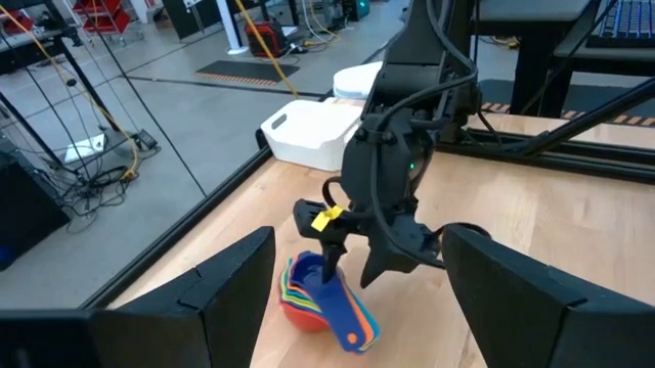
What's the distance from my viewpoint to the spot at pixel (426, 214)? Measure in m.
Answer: 0.550 meters.
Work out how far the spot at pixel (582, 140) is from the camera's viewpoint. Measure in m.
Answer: It's roughly 0.617 meters from the lens.
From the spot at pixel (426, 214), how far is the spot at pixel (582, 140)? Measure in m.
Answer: 0.348 meters
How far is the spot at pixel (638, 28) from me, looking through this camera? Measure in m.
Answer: Roughly 0.743 meters.
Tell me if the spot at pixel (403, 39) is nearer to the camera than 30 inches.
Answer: yes
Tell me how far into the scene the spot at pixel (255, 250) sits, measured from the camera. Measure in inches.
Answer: I'd estimate 3.4 inches.
